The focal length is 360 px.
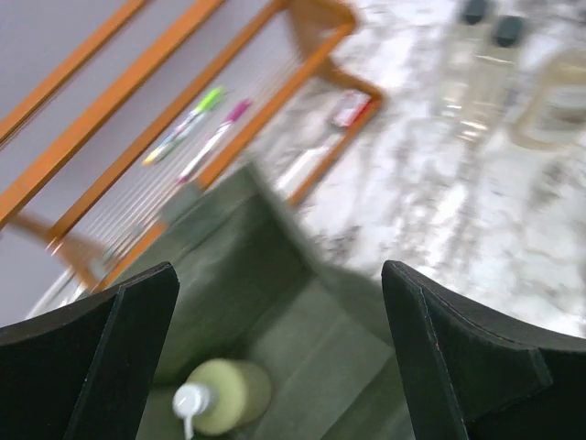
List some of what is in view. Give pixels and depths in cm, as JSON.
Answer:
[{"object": "canvas bag", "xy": [241, 261], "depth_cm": 34.1}, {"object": "pale green pump bottle", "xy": [224, 394], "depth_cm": 38.4}]

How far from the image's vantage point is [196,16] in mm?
356

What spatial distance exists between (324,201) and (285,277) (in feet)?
0.50

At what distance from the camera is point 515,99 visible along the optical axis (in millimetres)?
561

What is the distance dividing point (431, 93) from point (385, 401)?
0.48 metres

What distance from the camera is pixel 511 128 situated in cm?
53.7

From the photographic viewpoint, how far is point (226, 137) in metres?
0.46

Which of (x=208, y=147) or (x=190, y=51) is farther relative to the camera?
(x=190, y=51)

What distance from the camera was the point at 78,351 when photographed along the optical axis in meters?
0.08

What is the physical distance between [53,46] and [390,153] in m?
0.48

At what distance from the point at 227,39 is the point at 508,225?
48.9 cm

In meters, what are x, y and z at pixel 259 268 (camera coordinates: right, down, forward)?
(-0.040, 0.047, 0.390)

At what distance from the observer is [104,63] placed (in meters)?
0.40

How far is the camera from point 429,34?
0.65 m

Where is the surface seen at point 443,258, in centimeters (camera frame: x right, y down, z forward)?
(20.6, 4.8, 50.1)

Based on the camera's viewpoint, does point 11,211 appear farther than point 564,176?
No

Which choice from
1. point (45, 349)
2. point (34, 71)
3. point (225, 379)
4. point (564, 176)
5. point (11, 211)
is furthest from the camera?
point (564, 176)

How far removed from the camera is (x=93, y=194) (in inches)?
18.88
